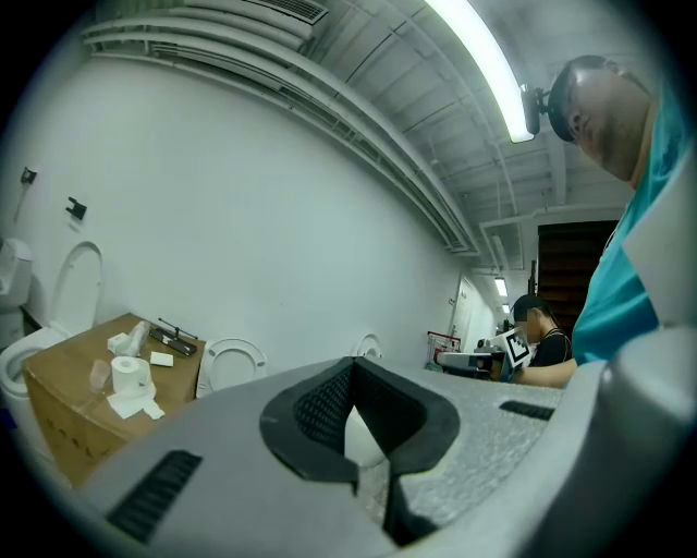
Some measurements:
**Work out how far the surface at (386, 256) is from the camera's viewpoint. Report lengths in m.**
1.624 meters

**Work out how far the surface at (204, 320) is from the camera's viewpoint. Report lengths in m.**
0.816 meters

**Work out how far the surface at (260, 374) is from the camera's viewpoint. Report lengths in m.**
0.806 meters

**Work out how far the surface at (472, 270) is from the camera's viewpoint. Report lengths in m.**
3.000 meters

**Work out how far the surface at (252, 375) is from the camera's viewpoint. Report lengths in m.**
0.778 meters

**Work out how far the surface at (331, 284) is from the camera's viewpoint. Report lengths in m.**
1.302 meters

